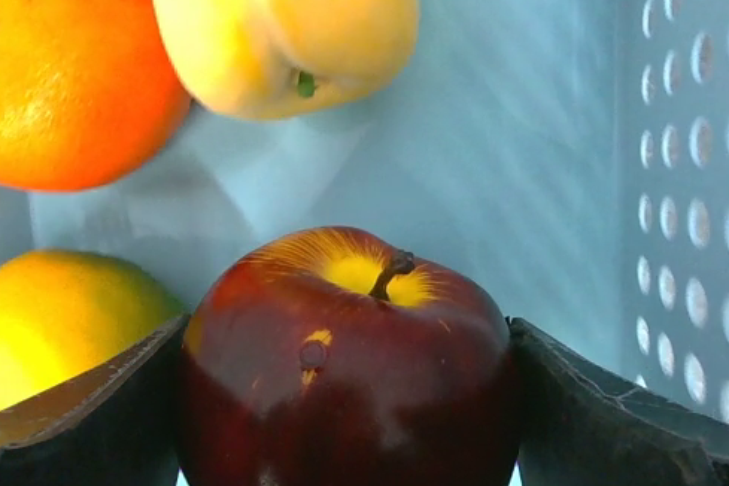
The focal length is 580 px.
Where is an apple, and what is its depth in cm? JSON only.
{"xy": [348, 428], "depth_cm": 9.4}
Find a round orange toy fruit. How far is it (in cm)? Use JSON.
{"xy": [30, 63], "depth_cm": 13.4}
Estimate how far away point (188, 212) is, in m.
0.190
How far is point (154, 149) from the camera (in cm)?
16.3
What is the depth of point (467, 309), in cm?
11.5
